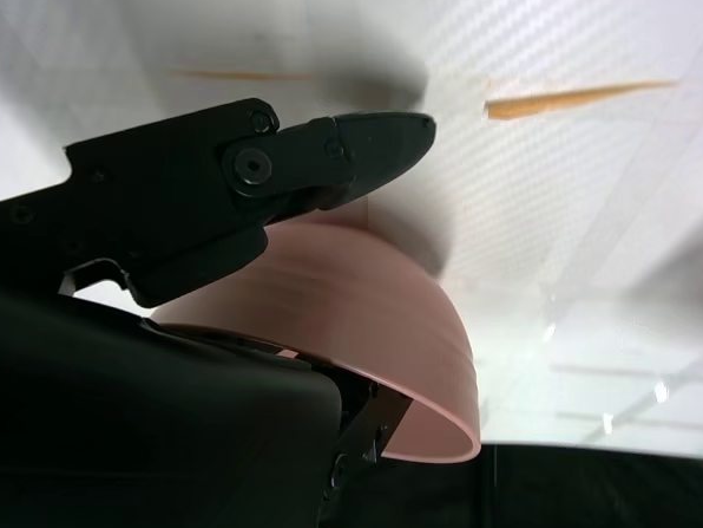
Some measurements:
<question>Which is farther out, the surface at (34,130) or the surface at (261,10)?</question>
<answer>The surface at (34,130).</answer>
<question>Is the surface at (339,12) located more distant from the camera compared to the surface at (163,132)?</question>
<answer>Yes.</answer>
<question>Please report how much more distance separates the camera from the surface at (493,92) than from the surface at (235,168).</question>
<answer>1.9 inches.</answer>
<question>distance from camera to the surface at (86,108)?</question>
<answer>5.6 inches.</answer>
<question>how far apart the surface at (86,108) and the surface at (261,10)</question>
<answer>2.7 inches.</answer>
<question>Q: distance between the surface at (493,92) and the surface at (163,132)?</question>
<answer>3.6 inches.</answer>
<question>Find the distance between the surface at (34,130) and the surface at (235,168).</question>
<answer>4.6 inches.</answer>
